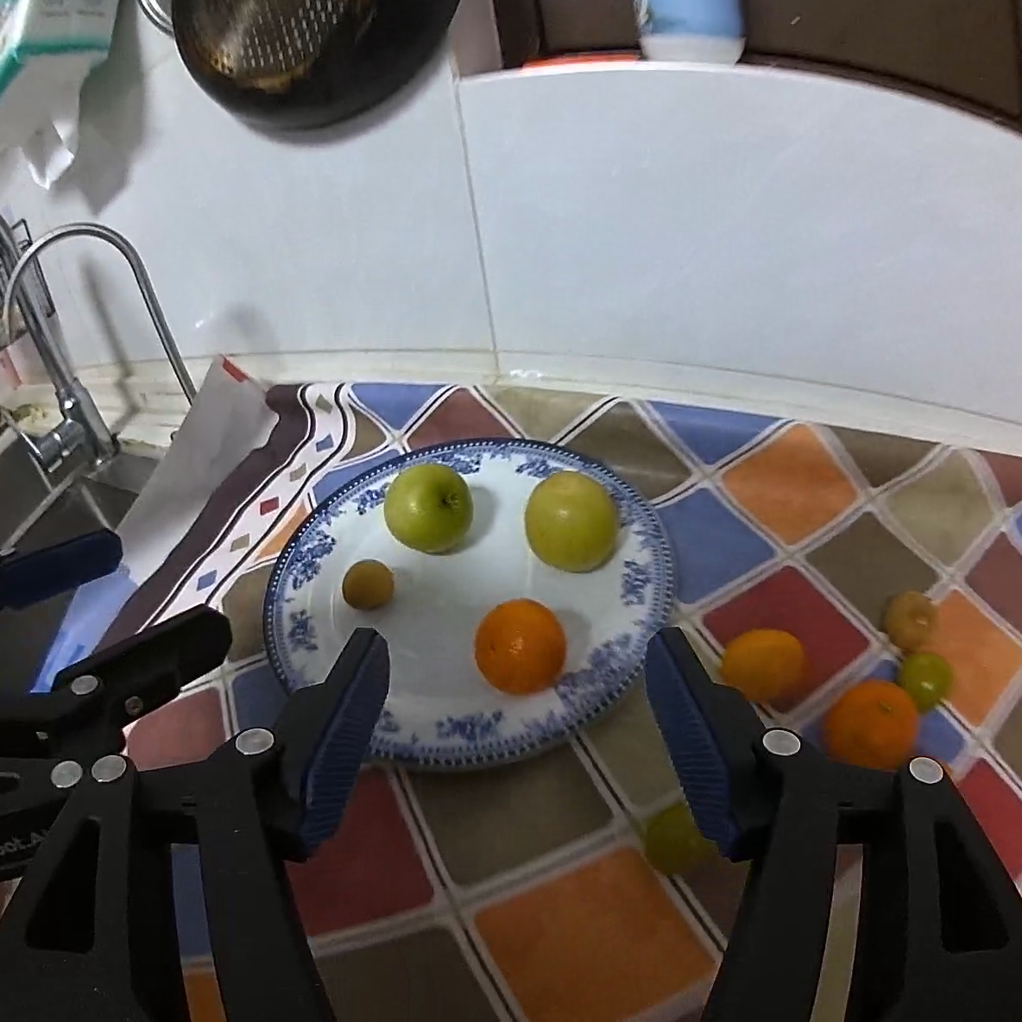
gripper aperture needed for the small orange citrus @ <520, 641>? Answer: My estimate is 3.8 centimeters.
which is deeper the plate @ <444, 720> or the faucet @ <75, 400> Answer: The faucet, by depth.
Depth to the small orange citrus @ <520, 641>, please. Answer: 21.1 centimeters, roughly.
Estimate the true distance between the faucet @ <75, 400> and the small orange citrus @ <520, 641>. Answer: Around 57.9 centimeters, point to point.
